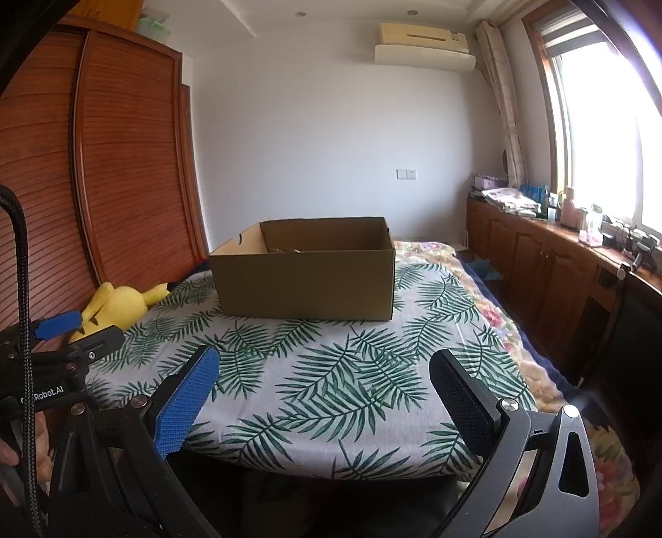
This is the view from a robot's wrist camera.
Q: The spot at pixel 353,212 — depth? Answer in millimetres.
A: approx. 2206 mm
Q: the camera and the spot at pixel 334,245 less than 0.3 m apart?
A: no
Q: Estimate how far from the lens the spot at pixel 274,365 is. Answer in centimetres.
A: approx. 32.7 cm
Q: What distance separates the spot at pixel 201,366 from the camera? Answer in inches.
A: approx. 3.6 in
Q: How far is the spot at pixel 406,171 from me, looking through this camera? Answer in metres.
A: approx. 2.003 m
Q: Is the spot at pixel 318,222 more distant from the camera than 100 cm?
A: no
